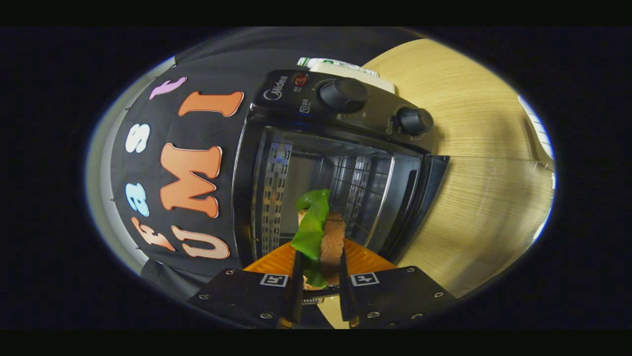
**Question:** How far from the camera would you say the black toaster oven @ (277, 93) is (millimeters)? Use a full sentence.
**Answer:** The distance between the lens and the black toaster oven @ (277, 93) is 100 millimeters.

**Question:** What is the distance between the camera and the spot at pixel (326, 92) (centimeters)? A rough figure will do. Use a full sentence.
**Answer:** The spot at pixel (326, 92) appears at a camera distance of 10 centimeters.

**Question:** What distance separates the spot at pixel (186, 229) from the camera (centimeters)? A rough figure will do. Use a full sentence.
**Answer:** In this image, the depth of the spot at pixel (186, 229) is roughly 55 centimeters.

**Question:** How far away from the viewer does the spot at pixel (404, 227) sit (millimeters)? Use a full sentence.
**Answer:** The depth of the spot at pixel (404, 227) is 176 millimeters.

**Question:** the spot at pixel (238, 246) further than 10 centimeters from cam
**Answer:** yep

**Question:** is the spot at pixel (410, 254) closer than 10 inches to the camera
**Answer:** yep

